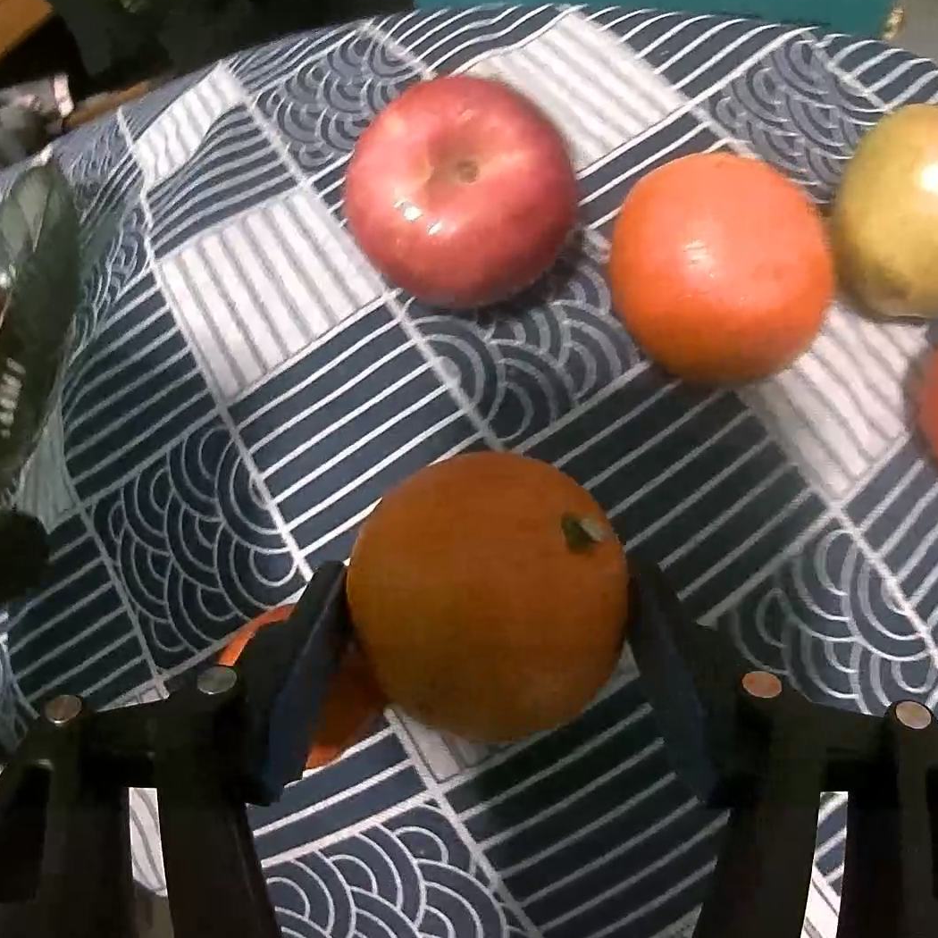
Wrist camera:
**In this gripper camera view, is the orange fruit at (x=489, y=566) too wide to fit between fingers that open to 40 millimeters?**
yes

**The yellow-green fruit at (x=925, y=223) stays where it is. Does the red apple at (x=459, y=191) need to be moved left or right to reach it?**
right

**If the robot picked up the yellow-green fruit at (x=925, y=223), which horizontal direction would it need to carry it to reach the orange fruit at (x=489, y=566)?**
left

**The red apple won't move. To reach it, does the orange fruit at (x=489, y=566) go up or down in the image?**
up

